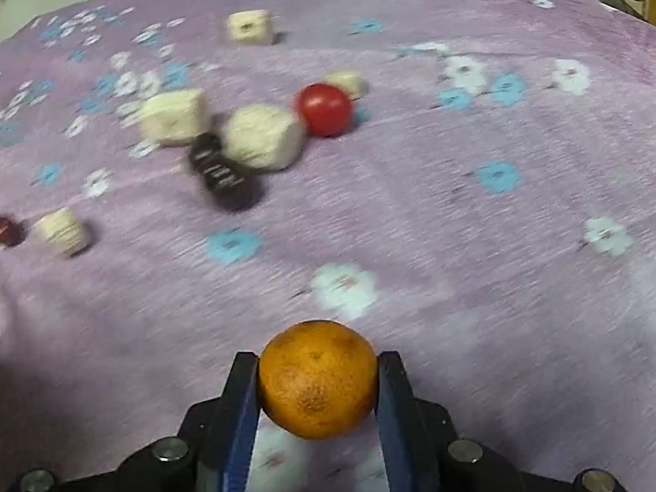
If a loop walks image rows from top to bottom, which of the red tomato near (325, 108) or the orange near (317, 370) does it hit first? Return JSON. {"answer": "the red tomato"}
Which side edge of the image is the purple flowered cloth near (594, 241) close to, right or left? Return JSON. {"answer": "right"}
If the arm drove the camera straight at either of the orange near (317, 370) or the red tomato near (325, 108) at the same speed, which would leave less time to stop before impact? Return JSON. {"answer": "the orange"}
